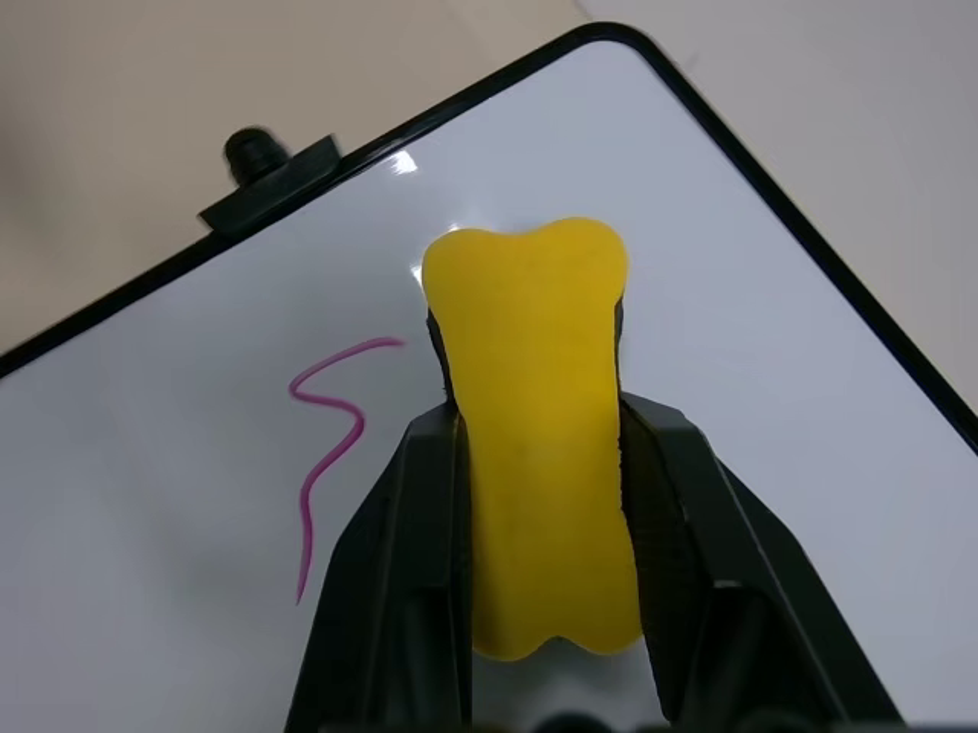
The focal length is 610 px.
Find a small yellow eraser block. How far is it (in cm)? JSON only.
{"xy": [521, 304], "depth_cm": 9.7}
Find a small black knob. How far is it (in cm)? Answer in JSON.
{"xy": [252, 153], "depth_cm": 12.2}
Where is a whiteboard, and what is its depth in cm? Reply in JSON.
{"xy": [158, 446], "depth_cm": 11.4}
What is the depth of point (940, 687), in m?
0.099
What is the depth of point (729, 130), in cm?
12.7
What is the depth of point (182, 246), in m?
0.140
